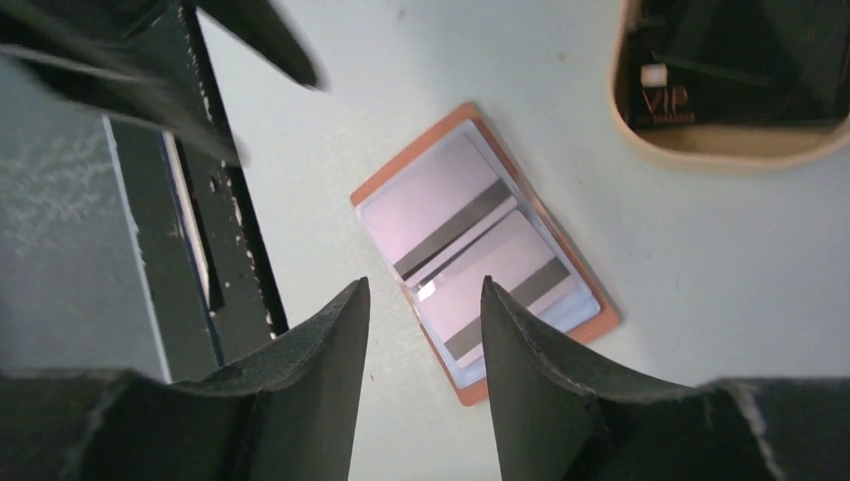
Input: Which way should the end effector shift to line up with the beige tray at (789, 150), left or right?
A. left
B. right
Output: B.
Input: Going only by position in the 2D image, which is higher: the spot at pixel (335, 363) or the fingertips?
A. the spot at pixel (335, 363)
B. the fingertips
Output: B.
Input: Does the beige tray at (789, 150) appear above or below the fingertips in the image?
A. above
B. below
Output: A.
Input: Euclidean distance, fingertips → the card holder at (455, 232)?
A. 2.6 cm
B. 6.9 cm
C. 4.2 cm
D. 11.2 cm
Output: D.
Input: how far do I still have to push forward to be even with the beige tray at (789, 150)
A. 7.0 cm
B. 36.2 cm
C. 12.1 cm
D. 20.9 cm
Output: A.
